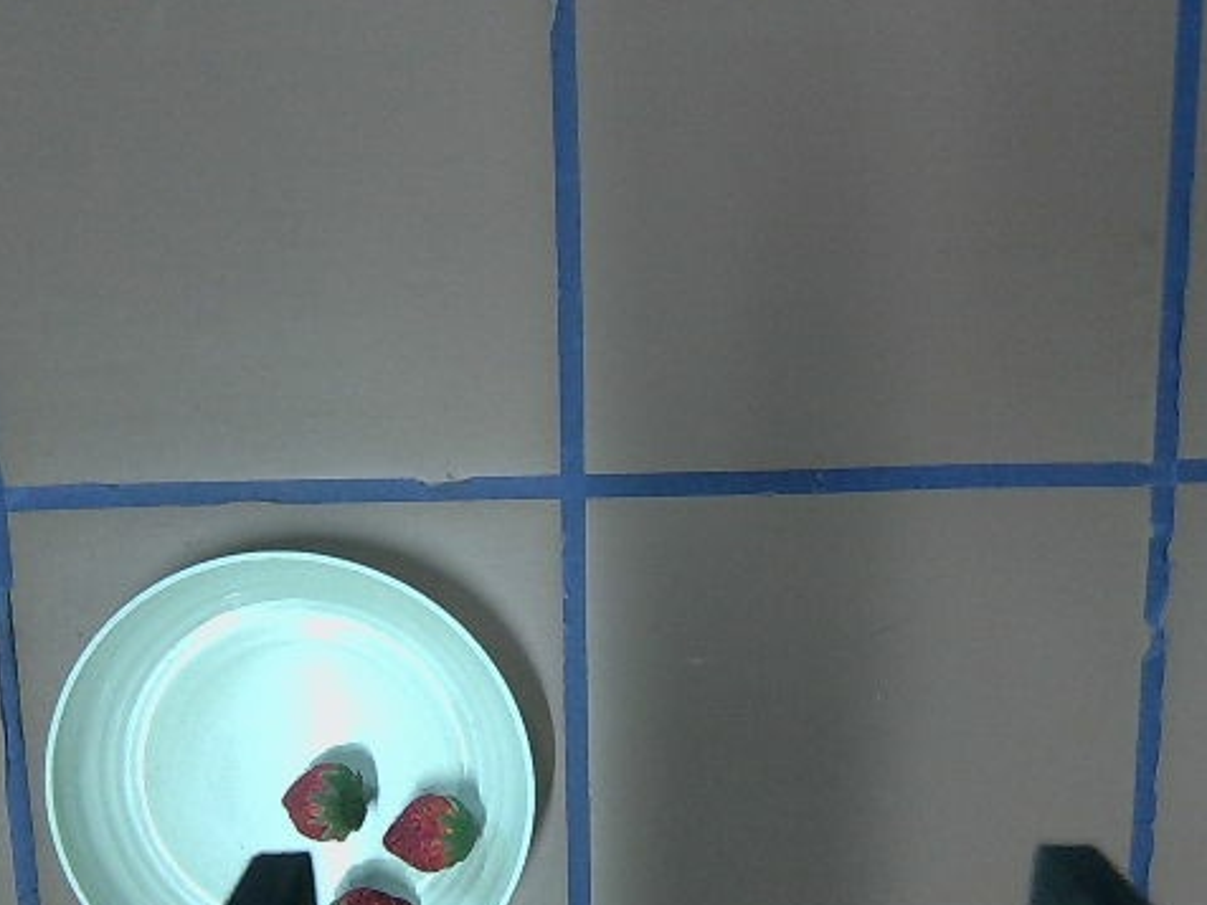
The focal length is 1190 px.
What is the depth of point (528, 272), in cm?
46.4
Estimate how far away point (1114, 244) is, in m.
0.460
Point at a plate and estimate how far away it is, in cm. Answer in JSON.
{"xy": [214, 711], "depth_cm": 48.8}
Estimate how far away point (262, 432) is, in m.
0.476
